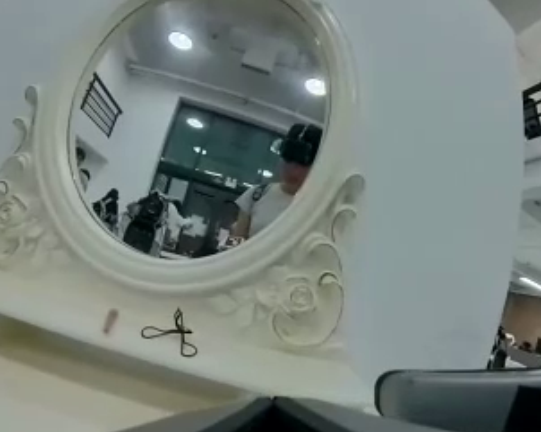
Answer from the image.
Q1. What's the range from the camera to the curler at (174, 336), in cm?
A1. 33.4

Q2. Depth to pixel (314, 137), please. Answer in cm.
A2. 47.8

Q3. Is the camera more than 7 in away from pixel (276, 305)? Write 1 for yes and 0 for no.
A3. 1

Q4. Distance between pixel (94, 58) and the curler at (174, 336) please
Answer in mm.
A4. 514

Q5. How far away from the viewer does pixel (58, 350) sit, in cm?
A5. 32.2

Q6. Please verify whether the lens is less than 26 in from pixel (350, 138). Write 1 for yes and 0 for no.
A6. 1

